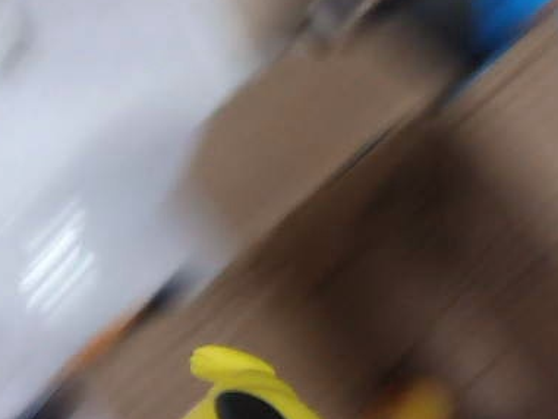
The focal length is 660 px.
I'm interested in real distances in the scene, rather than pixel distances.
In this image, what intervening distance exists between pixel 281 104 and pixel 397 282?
0.14m

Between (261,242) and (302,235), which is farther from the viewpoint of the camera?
(302,235)

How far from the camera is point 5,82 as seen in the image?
1.296 ft

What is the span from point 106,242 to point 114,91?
0.10 meters

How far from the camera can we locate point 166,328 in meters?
0.23

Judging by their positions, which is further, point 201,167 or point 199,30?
point 199,30

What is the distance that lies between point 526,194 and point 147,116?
24.4 centimetres

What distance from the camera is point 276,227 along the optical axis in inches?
9.11

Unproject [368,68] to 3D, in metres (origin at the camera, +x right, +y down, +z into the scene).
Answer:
(0.035, -0.055, 0.257)

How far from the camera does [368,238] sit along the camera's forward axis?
0.34 meters

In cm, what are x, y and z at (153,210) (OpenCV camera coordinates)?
(-7.0, 0.0, 37.8)

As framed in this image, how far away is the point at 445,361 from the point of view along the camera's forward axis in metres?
0.34

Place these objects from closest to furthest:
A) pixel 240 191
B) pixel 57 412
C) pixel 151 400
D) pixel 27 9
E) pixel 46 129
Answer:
1. pixel 151 400
2. pixel 240 191
3. pixel 57 412
4. pixel 46 129
5. pixel 27 9

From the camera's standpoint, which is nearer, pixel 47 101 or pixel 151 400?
pixel 151 400

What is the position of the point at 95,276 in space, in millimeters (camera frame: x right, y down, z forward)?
(-95, 35, 355)

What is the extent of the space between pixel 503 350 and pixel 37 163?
26.4 cm

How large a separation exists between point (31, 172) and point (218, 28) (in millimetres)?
142

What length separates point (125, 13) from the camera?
43.6 centimetres

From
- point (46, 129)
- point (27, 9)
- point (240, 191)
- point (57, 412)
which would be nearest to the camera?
point (240, 191)

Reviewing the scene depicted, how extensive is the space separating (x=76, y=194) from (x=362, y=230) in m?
0.16

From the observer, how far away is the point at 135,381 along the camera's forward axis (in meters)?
0.22

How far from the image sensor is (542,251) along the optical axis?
0.756 feet

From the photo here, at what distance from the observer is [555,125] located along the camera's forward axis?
0.24 m
